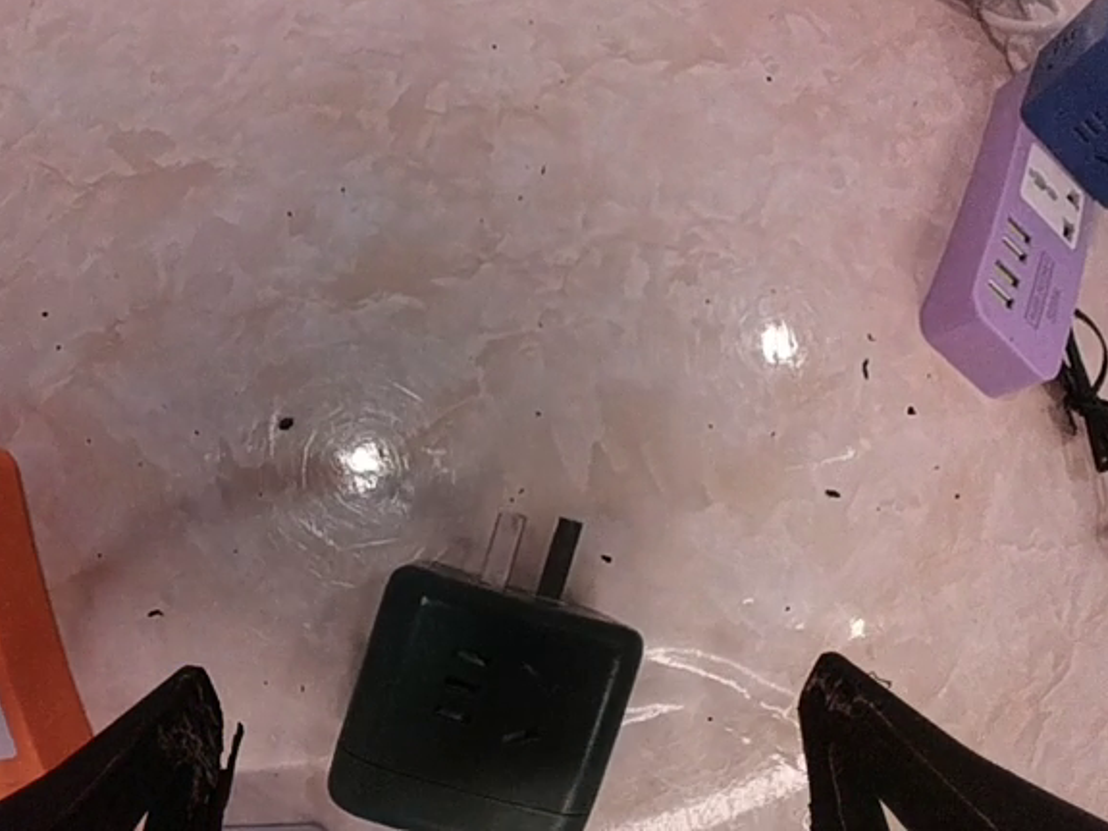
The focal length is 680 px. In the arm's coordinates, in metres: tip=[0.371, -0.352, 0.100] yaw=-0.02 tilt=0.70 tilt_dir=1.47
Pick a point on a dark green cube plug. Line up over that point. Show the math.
Dark green cube plug: at (490, 696)
Going straight down, the gripper lands at: (495, 664)
Error right in the picture ≈ -0.001 m
Error up in the picture ≈ -0.007 m
Picture right, in the arm's axes = (cos(yaw), sin(yaw)) = (cos(-0.02), sin(-0.02)) = (1.000, -0.020)
Picture up, in the arm's axes = (-sin(yaw), cos(yaw)) = (0.020, 1.000)
Move = error right × picture right + error up × picture up = -0.001 × (1.000, -0.020) + (-0.007) × (0.020, 1.000) = (-0.001, -0.007) m
Goal = tip + move = (0.371, -0.352) + (-0.001, -0.007) = (0.370, -0.359) m
Distance to move = √((-0.001)² + (-0.007)²) = 0.007 m
Lined up before moving (within 0.02 m)? 0.007 < 0.02, so yes
